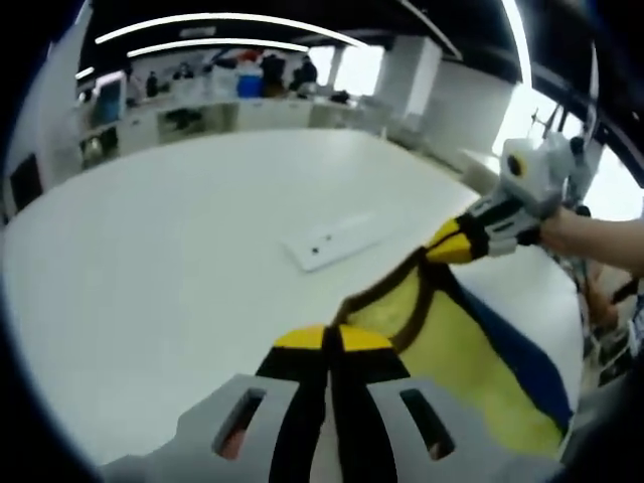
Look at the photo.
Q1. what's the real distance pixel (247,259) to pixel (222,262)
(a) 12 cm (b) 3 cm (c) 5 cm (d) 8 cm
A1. (b)

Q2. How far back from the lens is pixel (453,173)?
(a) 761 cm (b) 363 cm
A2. (b)

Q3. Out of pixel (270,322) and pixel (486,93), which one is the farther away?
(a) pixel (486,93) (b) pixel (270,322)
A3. (a)

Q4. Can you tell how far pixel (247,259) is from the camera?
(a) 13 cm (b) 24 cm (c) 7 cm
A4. (b)

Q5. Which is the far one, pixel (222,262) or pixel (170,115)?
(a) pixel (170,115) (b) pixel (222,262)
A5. (a)

